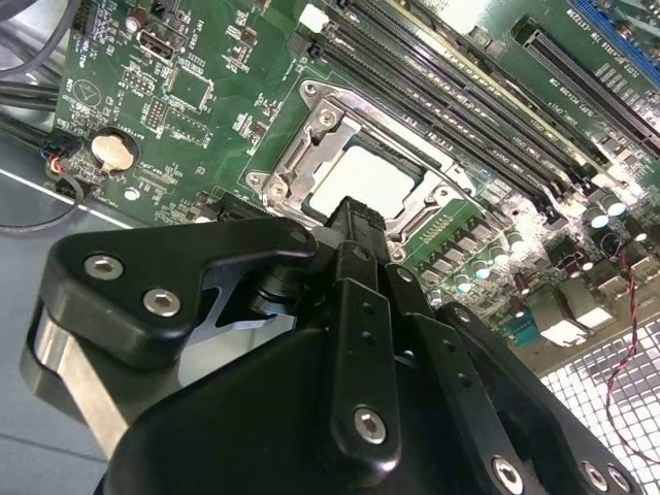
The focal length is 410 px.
### camera distance: pixel [336, 362] less than pixel [336, 19]? Write 1 for yes and 0 for no.
1

### From where this photo was taken, how far away is pixel [162, 140]?
~20.2 cm

### Depth check: which is nearer the camera, pixel [611, 461] or pixel [251, 414]?
pixel [251, 414]

### does pixel [408, 333] exceed 7 cm in distance from the camera
Write 1 for yes and 0 for no.
1

### How far would I have to move to get from pixel [336, 362] to pixel [408, 333] in a straight line?
~3.3 cm

### From where this photo was taken, how far away is pixel [271, 157]?
~20.5 cm

### dist pixel [162, 140] to pixel [336, 19]?
~10.3 cm

